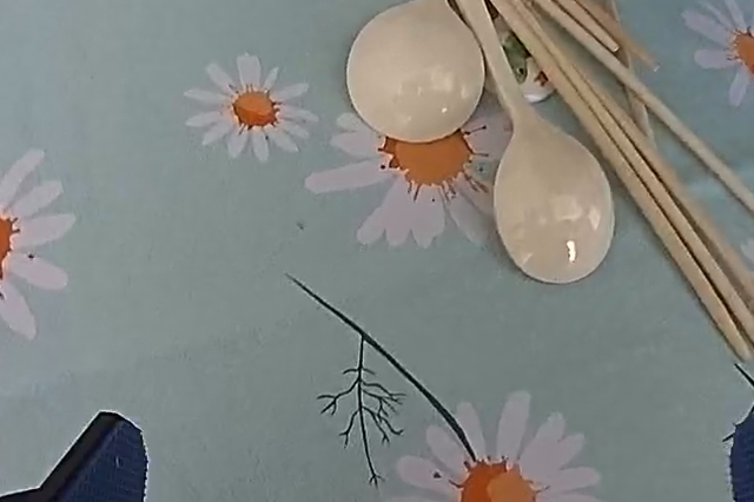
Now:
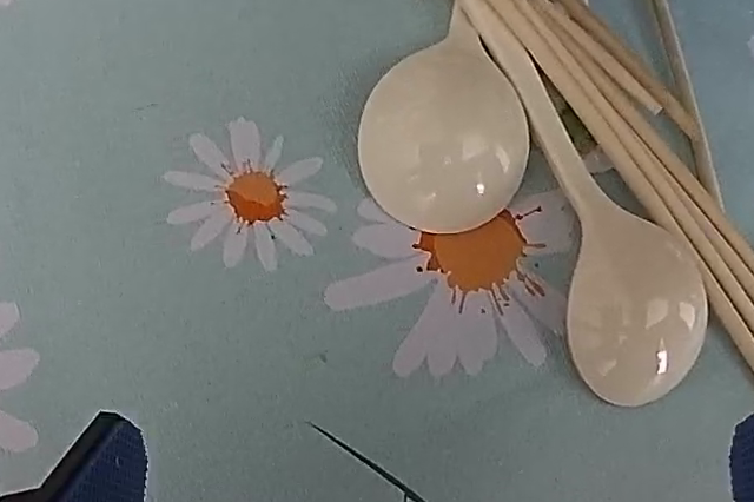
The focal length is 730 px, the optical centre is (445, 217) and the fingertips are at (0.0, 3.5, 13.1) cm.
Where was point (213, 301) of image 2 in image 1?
[216, 182]
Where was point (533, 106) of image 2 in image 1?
[488, 51]
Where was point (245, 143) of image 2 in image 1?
[249, 71]
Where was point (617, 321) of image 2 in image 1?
[539, 214]
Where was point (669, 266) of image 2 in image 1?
[589, 171]
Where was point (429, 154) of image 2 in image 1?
[407, 86]
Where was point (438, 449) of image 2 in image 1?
[391, 304]
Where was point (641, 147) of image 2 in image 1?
[583, 87]
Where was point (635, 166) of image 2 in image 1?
[568, 98]
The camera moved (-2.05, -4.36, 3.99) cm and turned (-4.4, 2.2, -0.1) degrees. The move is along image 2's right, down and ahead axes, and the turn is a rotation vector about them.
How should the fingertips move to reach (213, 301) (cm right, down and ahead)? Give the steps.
Match in image 1: (216, 182)
Lens distortion: small
Corrected for the turn = (216, 182) rotated by (4.4, -2.2, 0.1) degrees = (183, 124)
Disparity in y = 124 − 301 = -177 px
Pixels from centre = 124 − 217 = -93 px
Depth = (focal length × move down − pixels from centre × move ahead) / disparity = (730 × (-4.36) − (-93) × 3.99) / (-177) = (-3182.8 − (-371.07)) / (-177) = -2811.73 / (-177) = 15.9 cm
Right of the camera ≈ -5.3 cm
Down from the camera ≈ 1.9 cm
Offset = (right, down, depth) − fingertips = (-5.3, 1.9, 15.9) − (0.0, 3.5, 13.1) = (-5.3, -1.6, 2.8) cm
If I closed now, would that point be between the fingertips? no
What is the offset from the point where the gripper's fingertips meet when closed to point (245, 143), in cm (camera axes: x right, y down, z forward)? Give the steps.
Match in image 1: (249, 71)
Lens distortion: small
Corrected for the turn = (249, 71) rotated by (4.4, -2.2, 0.1) degrees = (215, 9)
Disparity in y = 9 − 143 = -134 px
Pixels from centre = 9 − 217 = -208 px
Depth = (focal length × move down − pixels from centre × move ahead) / disparity = (730 × (-4.36) − (-208) × 3.99) / (-134) = (-3182.8 − (-829.92)) / (-134) = -2352.88 / (-134) = 17.6 cm
Right of the camera = (x − centre x) × depth / focal length = (245 − 445) × 17.6 / 730 = -4.8 cm
Down from the camera = (y − centre y) × depth / focal length = (143 − 217) × 17.6 / 730 = -1.8 cm
Offset = (right, down, depth) − fingertips = (-4.8, -1.8, 17.6) − (0.0, 3.5, 13.1) = (-4.8, -5.3, 4.5) cm
If I closed now, would that point be between the fingertips? no
